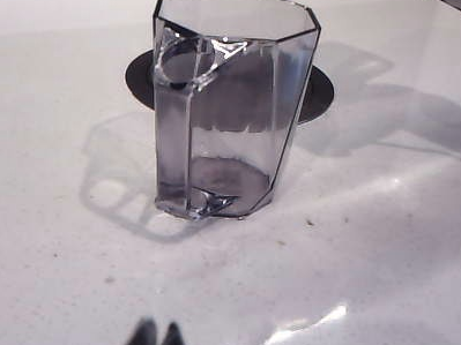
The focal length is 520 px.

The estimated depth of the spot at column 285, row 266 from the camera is 26 cm.
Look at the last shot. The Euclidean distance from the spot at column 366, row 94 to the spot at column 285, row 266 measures 22 cm.
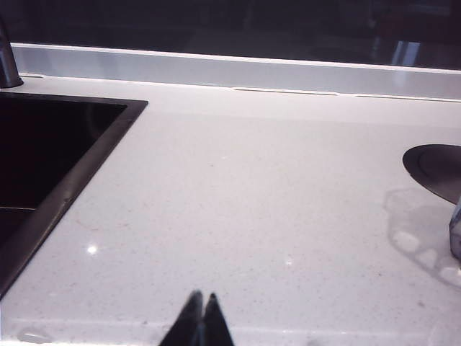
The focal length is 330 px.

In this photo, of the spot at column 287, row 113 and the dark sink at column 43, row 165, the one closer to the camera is the dark sink at column 43, row 165.
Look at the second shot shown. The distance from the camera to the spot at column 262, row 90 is 64 cm.
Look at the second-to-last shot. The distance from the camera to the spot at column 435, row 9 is 67 cm.
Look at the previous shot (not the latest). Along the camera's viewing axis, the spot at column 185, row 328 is 22 cm out.
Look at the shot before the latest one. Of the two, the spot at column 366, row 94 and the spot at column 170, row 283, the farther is the spot at column 366, row 94.
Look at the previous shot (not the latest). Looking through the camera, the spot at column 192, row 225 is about 28 cm away.
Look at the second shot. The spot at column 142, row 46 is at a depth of 65 cm.
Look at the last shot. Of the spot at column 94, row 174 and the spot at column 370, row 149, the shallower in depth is the spot at column 94, row 174.
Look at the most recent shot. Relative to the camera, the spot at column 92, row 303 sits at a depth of 21 cm.
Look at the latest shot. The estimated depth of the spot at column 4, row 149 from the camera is 39 cm.
